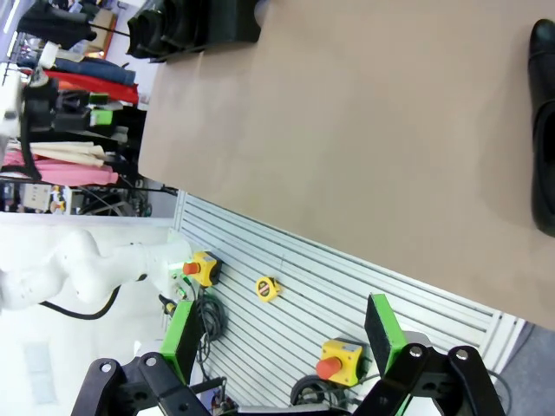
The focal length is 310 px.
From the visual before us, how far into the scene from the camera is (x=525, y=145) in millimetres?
298

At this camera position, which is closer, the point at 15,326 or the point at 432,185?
the point at 432,185

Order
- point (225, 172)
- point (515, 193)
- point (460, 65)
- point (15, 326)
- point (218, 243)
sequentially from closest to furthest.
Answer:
point (515, 193) → point (460, 65) → point (225, 172) → point (218, 243) → point (15, 326)

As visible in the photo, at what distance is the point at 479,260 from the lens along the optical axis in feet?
1.123

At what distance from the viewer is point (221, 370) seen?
2.943ft

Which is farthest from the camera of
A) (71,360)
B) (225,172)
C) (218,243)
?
(71,360)

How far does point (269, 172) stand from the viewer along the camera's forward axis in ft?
1.938

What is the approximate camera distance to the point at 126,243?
1.896 metres

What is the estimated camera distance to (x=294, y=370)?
27.83 inches

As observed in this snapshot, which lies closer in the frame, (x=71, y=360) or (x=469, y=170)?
(x=469, y=170)

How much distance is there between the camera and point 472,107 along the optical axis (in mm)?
346

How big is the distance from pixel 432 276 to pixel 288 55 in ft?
1.544

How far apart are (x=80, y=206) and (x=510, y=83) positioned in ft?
12.306

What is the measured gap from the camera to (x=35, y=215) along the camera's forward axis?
5.056 feet

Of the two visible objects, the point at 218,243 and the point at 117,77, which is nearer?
the point at 218,243

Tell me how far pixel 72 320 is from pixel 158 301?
665 mm

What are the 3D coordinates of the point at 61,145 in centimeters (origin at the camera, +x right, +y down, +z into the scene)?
(-122.2, -38.5, 146.4)

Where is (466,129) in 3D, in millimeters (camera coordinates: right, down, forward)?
(250, -110, 353)

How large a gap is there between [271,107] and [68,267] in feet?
2.149

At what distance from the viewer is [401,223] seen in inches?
16.44

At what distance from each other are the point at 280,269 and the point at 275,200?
0.231 metres

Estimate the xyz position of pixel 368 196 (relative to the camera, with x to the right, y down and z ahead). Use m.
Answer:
(0.135, -0.025, 0.455)

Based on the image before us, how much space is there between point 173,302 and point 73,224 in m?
1.083
